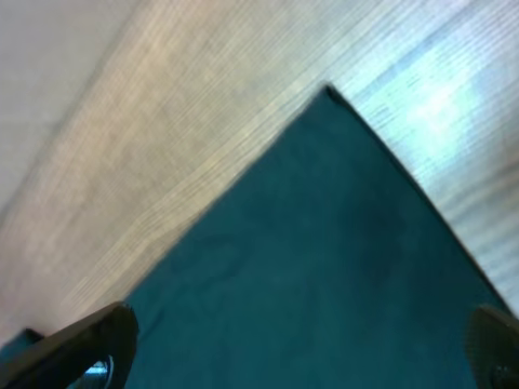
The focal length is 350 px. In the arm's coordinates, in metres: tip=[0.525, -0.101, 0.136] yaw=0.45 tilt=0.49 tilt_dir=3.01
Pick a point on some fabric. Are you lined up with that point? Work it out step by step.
Fabric: pixel (316, 291)
Going straight down, the gripper lands at: (390, 214)
Error right in the picture ≈ -0.050 m
Error up in the picture ≈ -0.062 m
Picture right, in the arm's axes = (cos(yaw), sin(yaw)) = (cos(0.45), sin(0.45)) = (0.900, 0.435)
Picture up, in the arm's axes = (-sin(yaw), cos(yaw)) = (-0.435, 0.900)
Move = error right × picture right + error up × picture up = -0.050 × (0.900, 0.435) + (-0.062) × (-0.435, 0.900) = (-0.018, -0.078) m
New position = tip + move = (0.525, -0.101) + (-0.018, -0.078) = (0.507, -0.179) m
Length of the move = √((-0.018)² + (-0.078)²) = 0.080 m
Lined up (within 0.02 m)? 0.080 ≥ 0.02, so no
